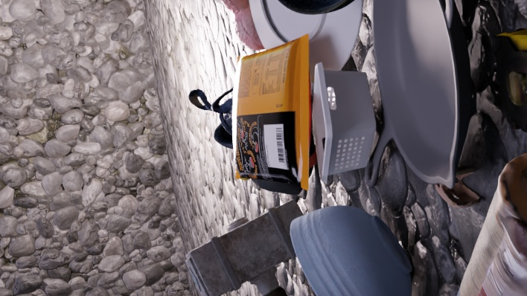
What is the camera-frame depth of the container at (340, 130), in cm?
69.0
